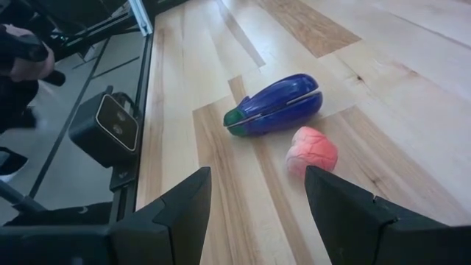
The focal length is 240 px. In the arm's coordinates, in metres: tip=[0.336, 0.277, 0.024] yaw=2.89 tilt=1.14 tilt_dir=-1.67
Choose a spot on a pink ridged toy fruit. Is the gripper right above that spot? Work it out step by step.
Pink ridged toy fruit: pixel (313, 150)
Where the gripper would land: (277, 213)
Offset right in the image ≈ 0.027 m
Offset up in the image ≈ 0.022 m
Image right, in the arm's axes = (cos(yaw), sin(yaw)) = (cos(2.89), sin(2.89)) = (-0.969, 0.249)
Image up, in the arm's axes = (-sin(yaw), cos(yaw)) = (-0.249, -0.969)
Move = offset right × image right + offset up × image up = 0.027 × (-0.969, 0.249) + 0.022 × (-0.249, -0.969) = (-0.032, -0.015) m
New position = tip + move = (0.336, 0.277) + (-0.032, -0.015) = (0.304, 0.262) m
Distance to move = √((-0.032)² + (-0.015)²) = 0.035 m
Lined up (within 0.02 m)? 0.035 ≥ 0.02, so no
